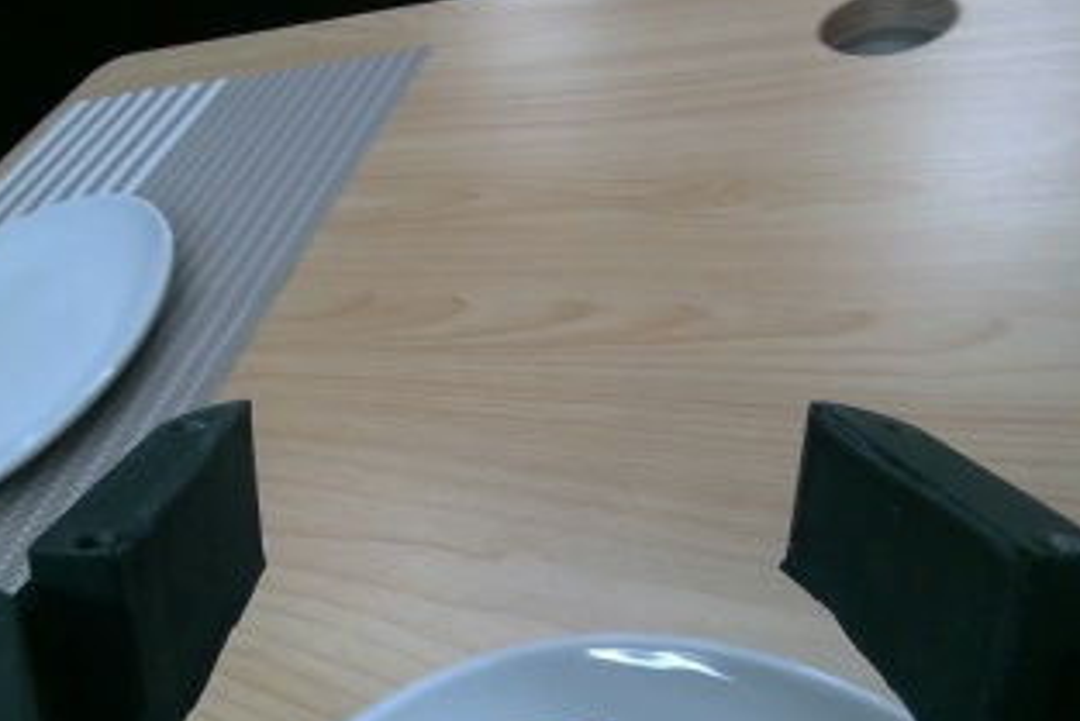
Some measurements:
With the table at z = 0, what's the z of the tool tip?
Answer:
3.8 inches
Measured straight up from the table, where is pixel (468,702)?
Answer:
0.9 inches
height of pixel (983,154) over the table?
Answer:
0.0 inches
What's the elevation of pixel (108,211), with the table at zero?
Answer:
0.7 inches
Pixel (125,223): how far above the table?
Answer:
0.6 inches
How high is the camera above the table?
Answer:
7.3 inches
